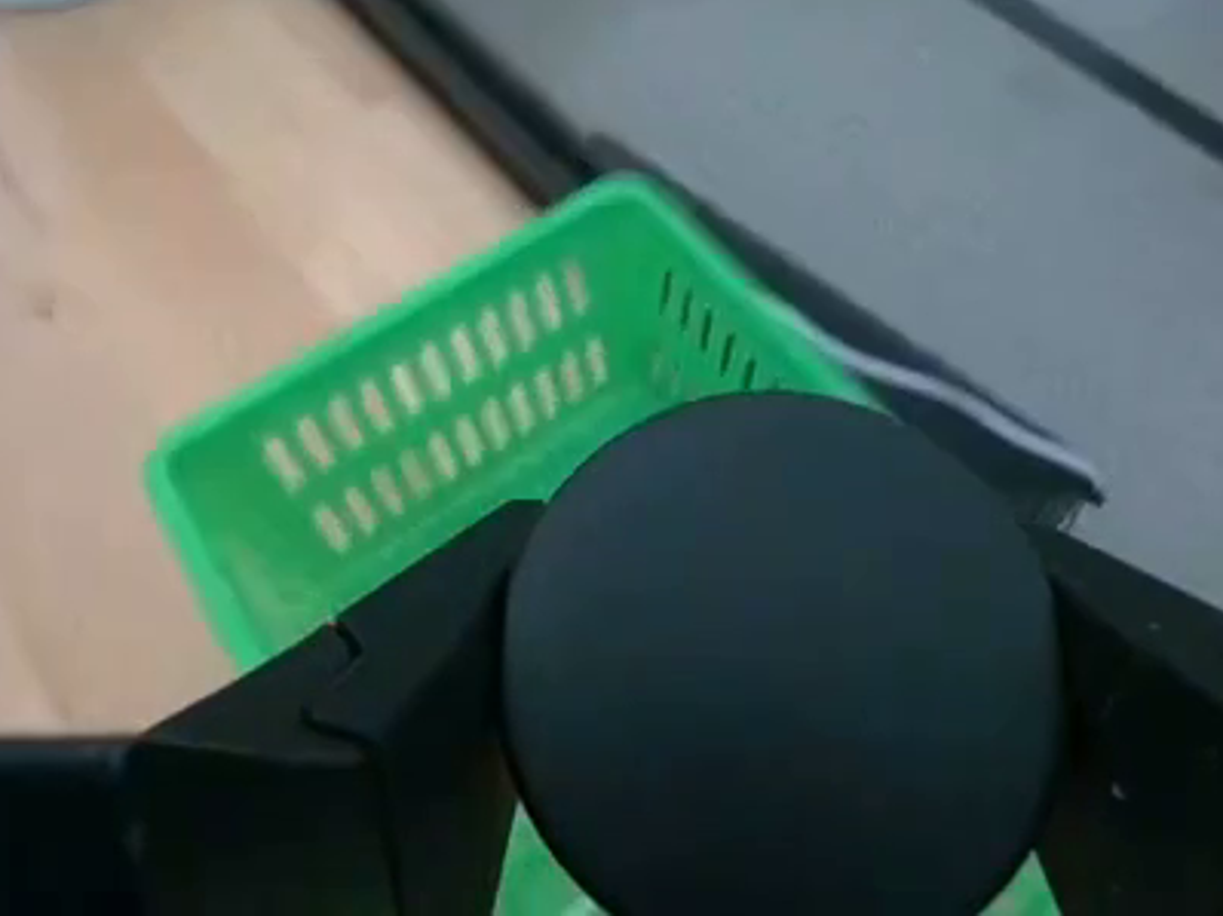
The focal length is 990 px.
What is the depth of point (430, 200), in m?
0.28
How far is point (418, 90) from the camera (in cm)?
30.4
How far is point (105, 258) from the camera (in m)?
0.27
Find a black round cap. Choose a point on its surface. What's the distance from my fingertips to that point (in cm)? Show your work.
Where the fingertips would meet: at (750, 538), depth ≈ 10.9 cm
Black round cap: at (786, 696), depth ≈ 7.3 cm
Forward = object depth - fingertip depth = 7.3 - 10.9 = -3.6 cm
Right of the fingertips ≈ -0.1 cm
Down from the fingertips ≈ 0.6 cm
Straight-line distance = √(forward² + right² + down²) = √((-3.6)² + (-0.1)² + 0.6²) = 3.7 cm
